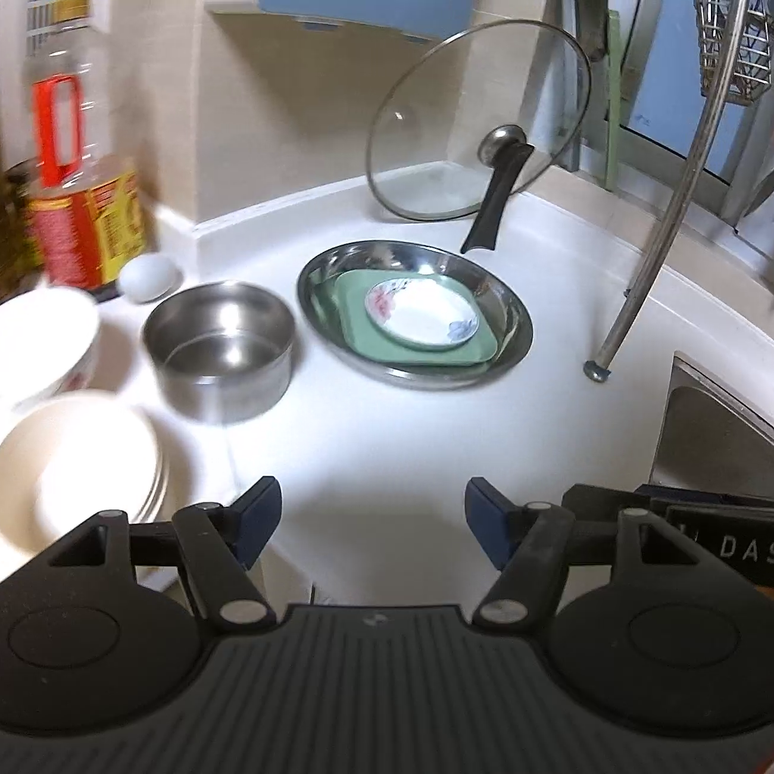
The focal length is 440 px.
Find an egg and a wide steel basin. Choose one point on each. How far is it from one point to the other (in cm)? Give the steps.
Egg: at (150, 277), depth ≈ 36.3 cm
Wide steel basin: at (511, 322), depth ≈ 39.0 cm
Offset in the image plane ≈ 33.2 cm
Depth offset = 39.0 - 36.3 = 2.7 cm
Distance = √(offset in the image plane² + depth offset²) = √(33.2² + 2.7²) = 33.3 cm
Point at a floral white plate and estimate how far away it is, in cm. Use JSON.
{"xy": [421, 313], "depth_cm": 41.5}
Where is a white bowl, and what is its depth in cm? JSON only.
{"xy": [28, 349], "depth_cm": 27.0}
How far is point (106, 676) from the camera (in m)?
0.04
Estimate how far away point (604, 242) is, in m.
0.58
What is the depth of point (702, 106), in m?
0.49
